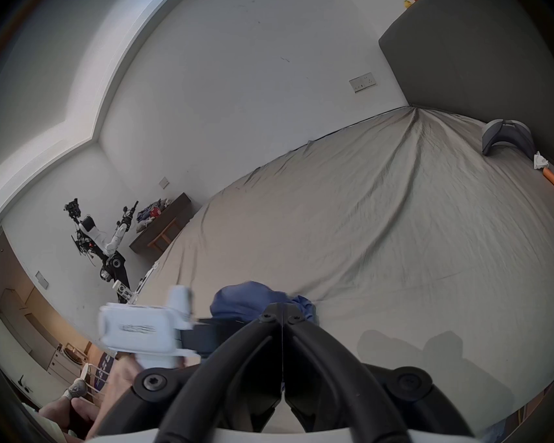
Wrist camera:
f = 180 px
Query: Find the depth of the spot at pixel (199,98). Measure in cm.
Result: I'd estimate 125 cm.
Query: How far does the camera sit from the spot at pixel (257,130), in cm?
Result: I'd say 136 cm.
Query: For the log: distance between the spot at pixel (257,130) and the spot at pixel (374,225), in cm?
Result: Estimated: 131 cm.
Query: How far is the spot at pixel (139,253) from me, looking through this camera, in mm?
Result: About 1995 mm.
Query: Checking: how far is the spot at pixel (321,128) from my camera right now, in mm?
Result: I'd estimate 1234 mm.
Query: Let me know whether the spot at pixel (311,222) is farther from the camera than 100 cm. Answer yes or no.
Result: no
